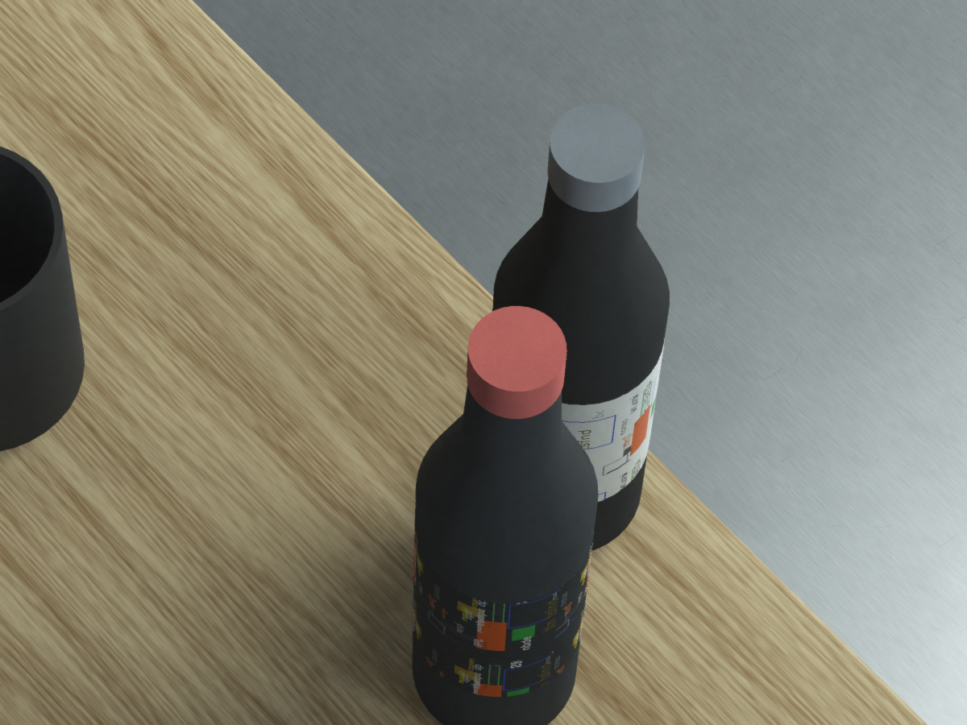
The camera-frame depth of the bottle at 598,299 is 1.07m.
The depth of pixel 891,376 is 2.08m.
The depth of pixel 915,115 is 2.19m.
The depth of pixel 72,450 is 1.23m.
